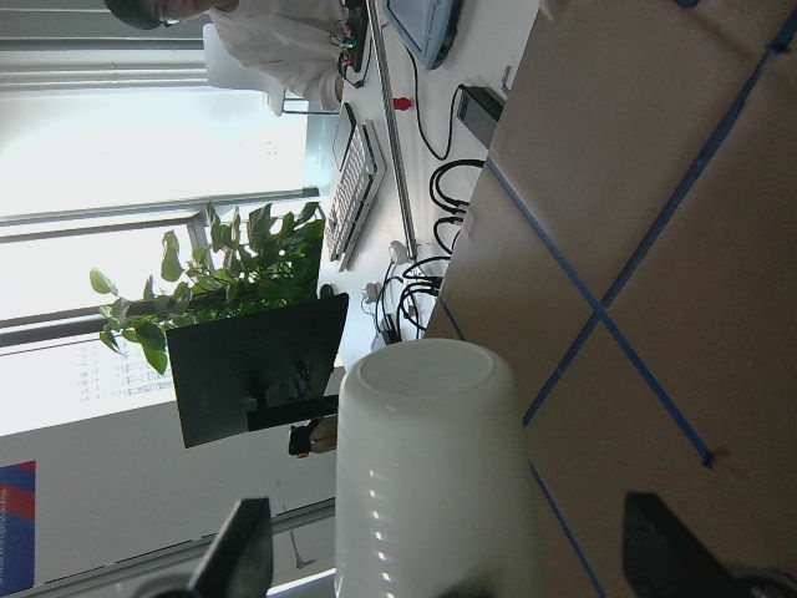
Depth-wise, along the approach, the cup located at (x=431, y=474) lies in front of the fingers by 0.034m.
